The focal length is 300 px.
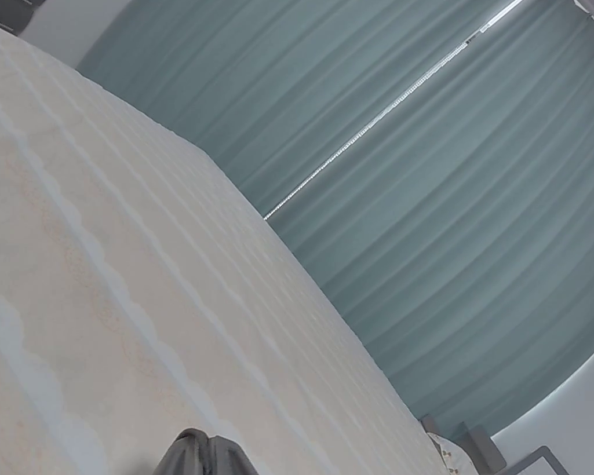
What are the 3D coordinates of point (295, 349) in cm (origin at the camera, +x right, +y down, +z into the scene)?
(0.3, 13.7, 36.1)

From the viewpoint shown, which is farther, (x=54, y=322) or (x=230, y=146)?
(x=230, y=146)

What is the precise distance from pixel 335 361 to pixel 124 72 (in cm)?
193.0

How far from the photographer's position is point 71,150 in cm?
21.6

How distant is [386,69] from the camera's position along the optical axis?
141.9cm

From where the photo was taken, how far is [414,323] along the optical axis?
1429 mm

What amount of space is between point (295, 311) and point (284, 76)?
131.7 cm

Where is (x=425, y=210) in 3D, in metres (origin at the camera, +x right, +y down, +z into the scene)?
(0.594, -0.133, 1.425)

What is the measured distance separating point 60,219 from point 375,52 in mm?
1644

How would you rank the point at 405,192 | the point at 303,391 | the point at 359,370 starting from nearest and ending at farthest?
the point at 303,391
the point at 359,370
the point at 405,192

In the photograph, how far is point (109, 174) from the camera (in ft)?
0.828

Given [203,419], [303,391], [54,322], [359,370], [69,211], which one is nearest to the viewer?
[54,322]

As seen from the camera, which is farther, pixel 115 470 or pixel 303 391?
pixel 303 391

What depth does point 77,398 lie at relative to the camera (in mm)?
82

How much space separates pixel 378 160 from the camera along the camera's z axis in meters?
1.434

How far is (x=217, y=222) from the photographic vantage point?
18.84 inches

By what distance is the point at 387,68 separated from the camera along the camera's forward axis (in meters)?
1.419

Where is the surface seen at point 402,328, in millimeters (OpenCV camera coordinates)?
(521, 416, 1431)

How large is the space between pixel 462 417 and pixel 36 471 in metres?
1.932

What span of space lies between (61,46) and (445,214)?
7.874ft

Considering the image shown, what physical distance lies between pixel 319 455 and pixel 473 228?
57.41 inches

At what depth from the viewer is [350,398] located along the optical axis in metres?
0.434

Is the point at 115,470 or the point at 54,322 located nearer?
the point at 115,470
